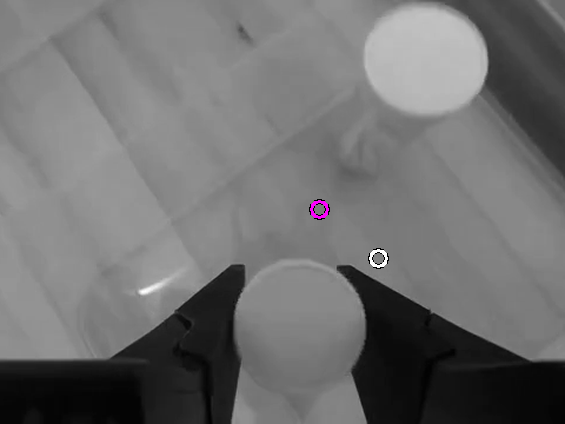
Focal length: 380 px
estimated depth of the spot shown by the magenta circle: 145mm
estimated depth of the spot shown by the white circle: 144mm
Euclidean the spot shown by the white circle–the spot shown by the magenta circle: 28mm
